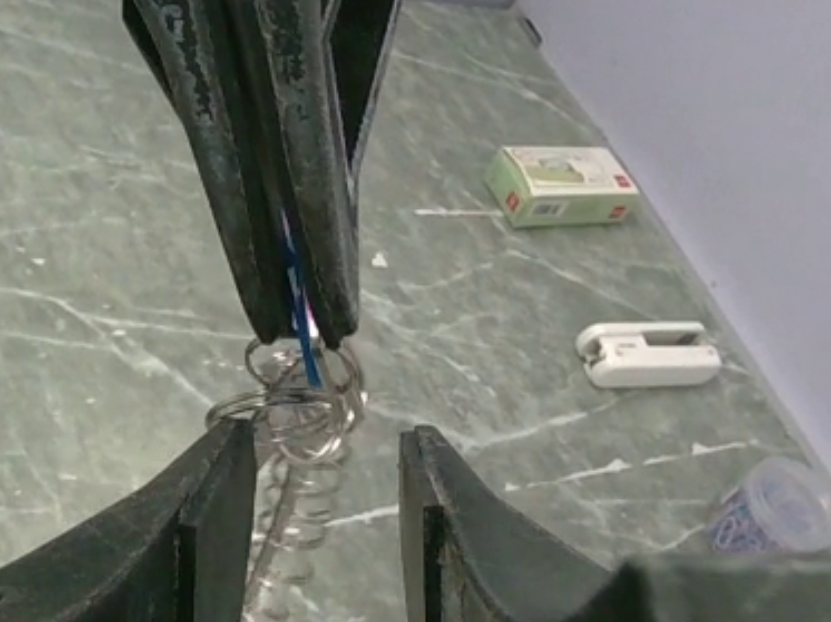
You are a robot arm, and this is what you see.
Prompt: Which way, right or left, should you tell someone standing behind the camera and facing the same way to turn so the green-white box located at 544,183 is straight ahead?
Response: Right

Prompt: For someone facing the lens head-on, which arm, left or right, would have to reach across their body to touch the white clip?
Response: Right

